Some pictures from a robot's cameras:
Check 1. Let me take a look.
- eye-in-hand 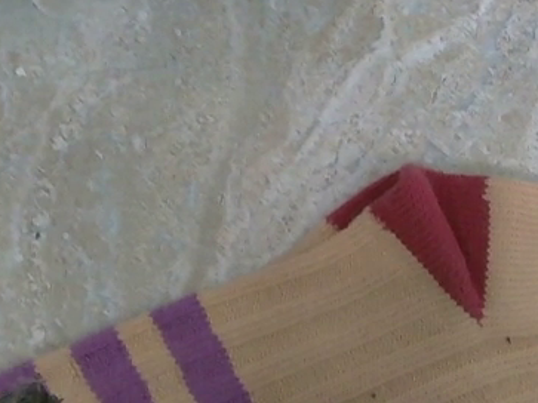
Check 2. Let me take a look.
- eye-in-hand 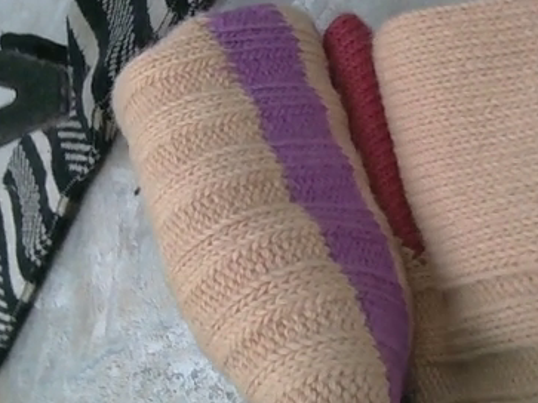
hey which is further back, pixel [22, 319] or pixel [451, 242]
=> Pixel [22, 319] lies farther out.
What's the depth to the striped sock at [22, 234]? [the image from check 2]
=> About 26.3 centimetres from the camera.
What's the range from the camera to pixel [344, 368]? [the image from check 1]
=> Close to 15.5 centimetres.
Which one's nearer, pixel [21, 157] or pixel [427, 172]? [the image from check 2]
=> Pixel [427, 172].
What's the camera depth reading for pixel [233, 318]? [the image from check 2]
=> 7.6 centimetres or so.
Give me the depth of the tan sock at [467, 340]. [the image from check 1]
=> 15.5 centimetres.
